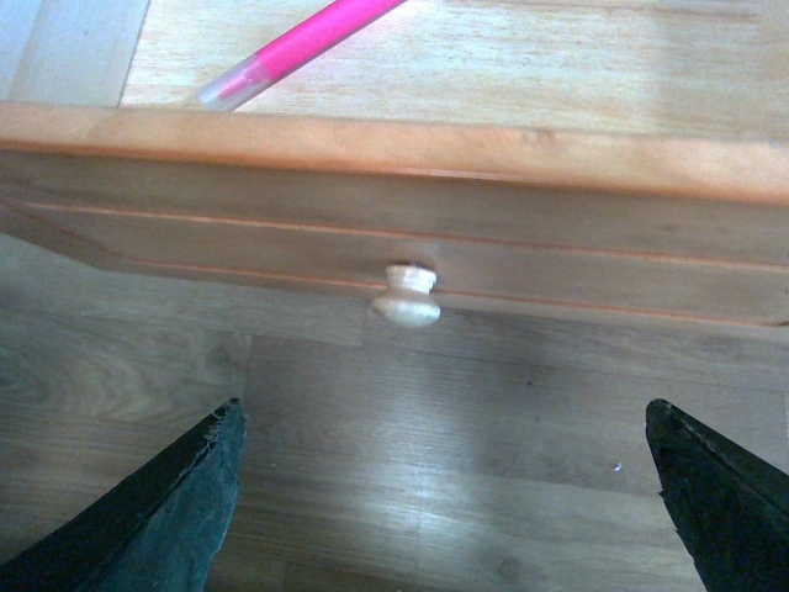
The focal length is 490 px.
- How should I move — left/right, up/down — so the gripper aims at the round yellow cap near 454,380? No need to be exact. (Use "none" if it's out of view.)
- none
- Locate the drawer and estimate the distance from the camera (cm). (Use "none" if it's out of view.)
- 555,234, 13 cm
